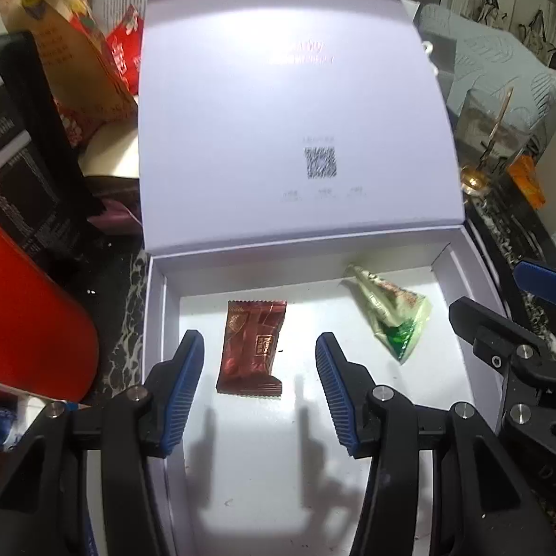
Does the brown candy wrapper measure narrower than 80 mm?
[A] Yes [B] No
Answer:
[A] Yes
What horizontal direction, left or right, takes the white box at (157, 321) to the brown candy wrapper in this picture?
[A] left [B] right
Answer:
[B] right
